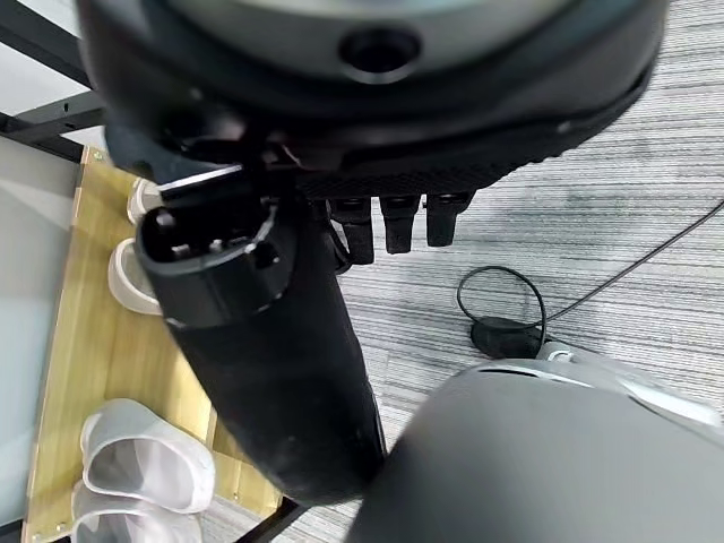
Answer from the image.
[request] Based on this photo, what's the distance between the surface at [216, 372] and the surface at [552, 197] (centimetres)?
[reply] ~58.6 centimetres
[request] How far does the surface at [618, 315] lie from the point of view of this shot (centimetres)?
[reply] ~48.7 centimetres
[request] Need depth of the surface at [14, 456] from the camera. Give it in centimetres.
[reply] ~43.1 centimetres
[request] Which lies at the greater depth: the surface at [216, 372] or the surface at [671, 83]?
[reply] the surface at [671, 83]
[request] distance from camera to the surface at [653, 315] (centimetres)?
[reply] ~47.2 centimetres
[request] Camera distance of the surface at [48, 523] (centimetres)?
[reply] ~45.0 centimetres
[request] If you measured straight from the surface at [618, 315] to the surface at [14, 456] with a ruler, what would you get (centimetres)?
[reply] ~84.5 centimetres
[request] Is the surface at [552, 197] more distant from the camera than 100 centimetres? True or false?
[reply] false
